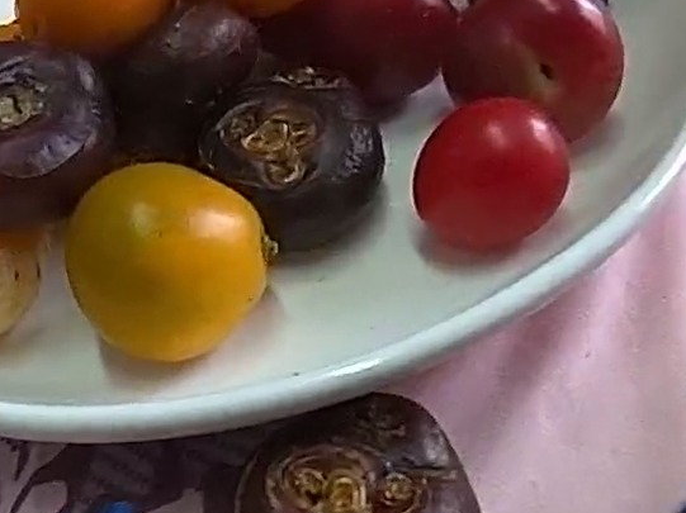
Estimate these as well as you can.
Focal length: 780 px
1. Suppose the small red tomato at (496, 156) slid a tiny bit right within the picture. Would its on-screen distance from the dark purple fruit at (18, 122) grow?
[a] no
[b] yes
b
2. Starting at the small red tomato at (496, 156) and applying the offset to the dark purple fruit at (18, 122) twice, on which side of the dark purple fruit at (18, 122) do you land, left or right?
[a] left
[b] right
a
